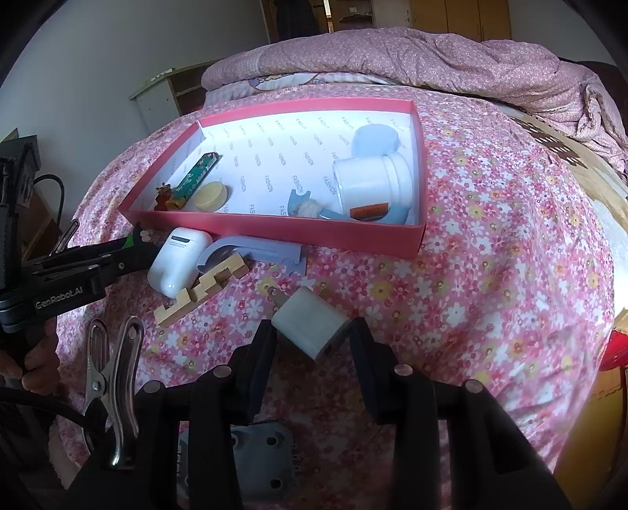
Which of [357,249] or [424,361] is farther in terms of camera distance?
[357,249]

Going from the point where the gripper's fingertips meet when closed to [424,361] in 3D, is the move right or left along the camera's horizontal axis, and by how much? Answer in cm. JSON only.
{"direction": "right", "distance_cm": 5.4}

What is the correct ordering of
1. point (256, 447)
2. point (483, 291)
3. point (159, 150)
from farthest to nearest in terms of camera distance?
1. point (159, 150)
2. point (483, 291)
3. point (256, 447)

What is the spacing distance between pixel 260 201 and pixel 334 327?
0.125 metres

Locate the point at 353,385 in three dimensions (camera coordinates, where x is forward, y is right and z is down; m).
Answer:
(0.107, 0.019, 0.059)

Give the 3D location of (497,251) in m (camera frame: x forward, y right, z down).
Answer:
(0.121, 0.116, -0.008)

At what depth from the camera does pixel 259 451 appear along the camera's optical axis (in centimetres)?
8.7

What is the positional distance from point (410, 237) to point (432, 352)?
0.061m

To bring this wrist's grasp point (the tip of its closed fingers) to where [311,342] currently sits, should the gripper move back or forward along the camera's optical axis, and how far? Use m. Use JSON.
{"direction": "back", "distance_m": 0.027}

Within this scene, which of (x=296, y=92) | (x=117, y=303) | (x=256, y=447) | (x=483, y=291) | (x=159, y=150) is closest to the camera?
(x=256, y=447)

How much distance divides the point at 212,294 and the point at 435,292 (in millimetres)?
137

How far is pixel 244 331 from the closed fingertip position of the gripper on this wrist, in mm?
42

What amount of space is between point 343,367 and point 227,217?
0.363 ft

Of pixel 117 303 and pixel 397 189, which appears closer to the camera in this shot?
pixel 397 189

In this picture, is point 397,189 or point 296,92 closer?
point 397,189

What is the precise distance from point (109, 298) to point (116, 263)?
0.274 feet

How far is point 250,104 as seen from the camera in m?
0.458

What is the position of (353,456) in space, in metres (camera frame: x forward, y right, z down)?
(0.084, 0.018, 0.089)

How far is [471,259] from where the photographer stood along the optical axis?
0.127m

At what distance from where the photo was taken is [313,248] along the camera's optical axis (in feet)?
0.509

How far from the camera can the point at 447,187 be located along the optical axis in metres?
0.160

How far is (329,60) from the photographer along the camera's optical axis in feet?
1.823

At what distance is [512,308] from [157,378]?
0.213 m

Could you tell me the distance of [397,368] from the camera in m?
0.076

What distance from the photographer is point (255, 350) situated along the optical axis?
91mm

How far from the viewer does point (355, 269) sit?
0.142 m

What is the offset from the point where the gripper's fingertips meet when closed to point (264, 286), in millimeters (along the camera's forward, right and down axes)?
(18, -32, -23)
